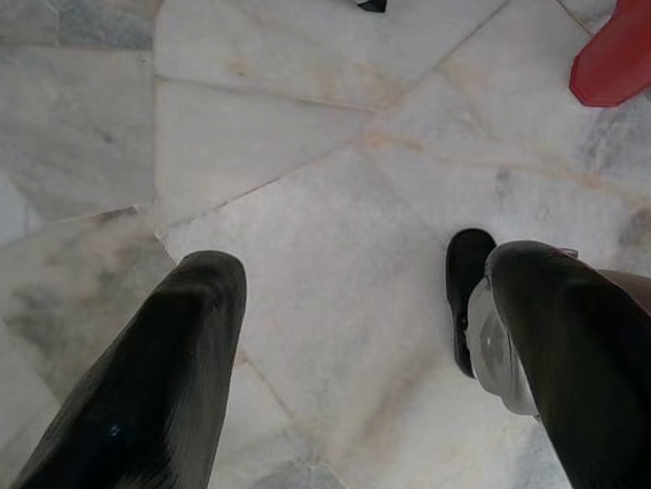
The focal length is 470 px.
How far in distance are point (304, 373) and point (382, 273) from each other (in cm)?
18.5

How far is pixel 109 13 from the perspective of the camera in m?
0.720

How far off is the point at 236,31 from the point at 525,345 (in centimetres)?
69.7

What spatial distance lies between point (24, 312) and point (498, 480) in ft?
2.535

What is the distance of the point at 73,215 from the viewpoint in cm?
74.5

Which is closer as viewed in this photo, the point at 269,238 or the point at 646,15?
the point at 646,15

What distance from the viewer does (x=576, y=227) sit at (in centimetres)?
60.1

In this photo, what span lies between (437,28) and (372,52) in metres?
0.094

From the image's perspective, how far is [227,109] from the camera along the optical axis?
0.683m

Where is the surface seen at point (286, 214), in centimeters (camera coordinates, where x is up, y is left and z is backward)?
(4.3, 5.5, -67.1)

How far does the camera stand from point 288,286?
2.207 feet

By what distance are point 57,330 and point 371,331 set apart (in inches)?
19.96

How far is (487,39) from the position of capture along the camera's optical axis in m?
0.615

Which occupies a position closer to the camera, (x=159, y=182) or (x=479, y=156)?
(x=479, y=156)

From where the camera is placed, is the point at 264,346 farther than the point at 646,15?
Yes

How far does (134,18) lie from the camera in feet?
2.331

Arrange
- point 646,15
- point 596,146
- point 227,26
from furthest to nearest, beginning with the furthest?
1. point 227,26
2. point 596,146
3. point 646,15

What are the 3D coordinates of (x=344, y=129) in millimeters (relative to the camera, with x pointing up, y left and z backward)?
(161, -28, -651)

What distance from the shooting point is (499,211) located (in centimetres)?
61.7

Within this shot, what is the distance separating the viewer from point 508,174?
0.614 metres

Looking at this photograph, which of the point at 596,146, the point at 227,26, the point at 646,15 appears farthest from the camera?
the point at 227,26

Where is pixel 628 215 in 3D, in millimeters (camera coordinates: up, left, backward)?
(37, -398, -590)

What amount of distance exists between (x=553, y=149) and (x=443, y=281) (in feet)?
0.750
